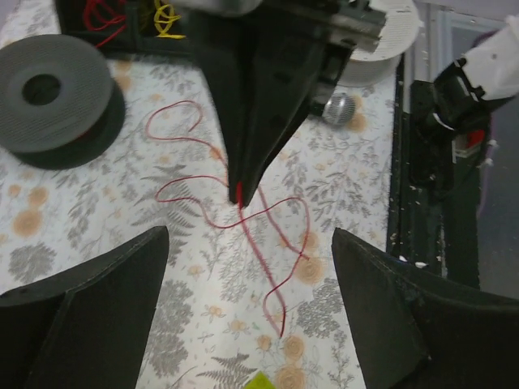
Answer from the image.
Please determine the vector pointing from the gripper's fingertips to the spool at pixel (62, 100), with components in cm along the camera axes (x right, y down, z forward).
(-27.0, -15.5, 29.8)
